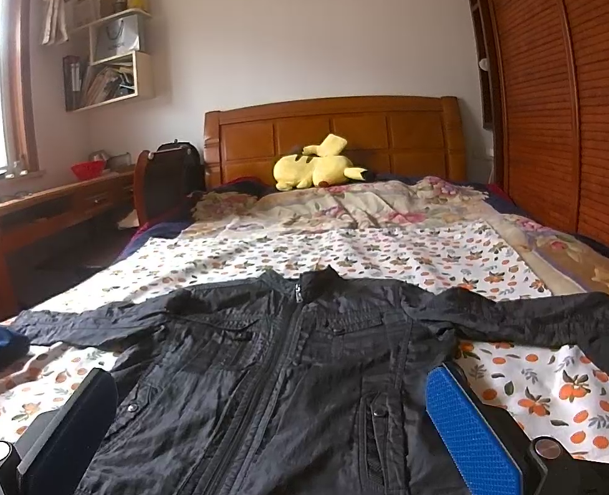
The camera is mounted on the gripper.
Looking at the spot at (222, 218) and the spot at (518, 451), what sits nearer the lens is the spot at (518, 451).
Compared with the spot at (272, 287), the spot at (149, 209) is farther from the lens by 70 cm.
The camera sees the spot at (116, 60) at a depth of 187 cm.
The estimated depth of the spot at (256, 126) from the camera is 201 cm.
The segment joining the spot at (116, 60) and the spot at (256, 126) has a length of 96 cm.
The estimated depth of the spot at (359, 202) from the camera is 163 cm.
